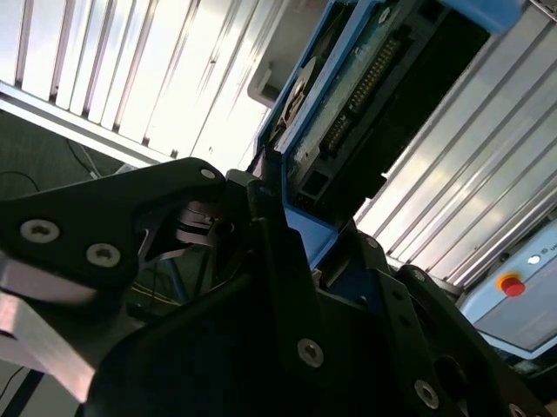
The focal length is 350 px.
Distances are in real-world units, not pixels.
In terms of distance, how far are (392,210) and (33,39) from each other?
0.505 meters

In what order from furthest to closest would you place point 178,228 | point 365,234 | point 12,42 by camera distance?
point 12,42 > point 365,234 > point 178,228

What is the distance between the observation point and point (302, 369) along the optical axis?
64 millimetres

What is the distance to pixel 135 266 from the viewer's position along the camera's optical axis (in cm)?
7.1

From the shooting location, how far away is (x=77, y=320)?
66mm

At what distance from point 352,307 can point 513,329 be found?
2.197ft

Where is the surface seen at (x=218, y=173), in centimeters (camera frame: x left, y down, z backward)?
(2.0, -1.1, -11.7)

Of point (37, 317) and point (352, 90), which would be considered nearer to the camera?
point (37, 317)

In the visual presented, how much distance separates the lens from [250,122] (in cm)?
44.0

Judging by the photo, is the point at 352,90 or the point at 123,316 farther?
the point at 352,90

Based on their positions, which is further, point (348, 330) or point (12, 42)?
point (12, 42)

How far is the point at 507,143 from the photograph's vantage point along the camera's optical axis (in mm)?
454

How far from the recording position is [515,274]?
51.8cm

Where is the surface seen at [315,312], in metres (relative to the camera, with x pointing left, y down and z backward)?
(-0.009, 0.024, -0.078)

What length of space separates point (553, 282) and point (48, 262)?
2.229 feet

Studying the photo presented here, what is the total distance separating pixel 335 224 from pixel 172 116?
0.360 metres

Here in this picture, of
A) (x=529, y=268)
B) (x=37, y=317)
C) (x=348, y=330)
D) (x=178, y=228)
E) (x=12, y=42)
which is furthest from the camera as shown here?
(x=529, y=268)

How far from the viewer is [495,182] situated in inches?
19.04

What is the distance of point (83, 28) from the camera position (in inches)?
15.06

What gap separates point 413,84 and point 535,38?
0.407 metres

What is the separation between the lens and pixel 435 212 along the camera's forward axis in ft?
1.674

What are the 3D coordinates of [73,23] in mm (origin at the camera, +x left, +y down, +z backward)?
(228, -204, -381)

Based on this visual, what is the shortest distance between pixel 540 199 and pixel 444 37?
0.522m
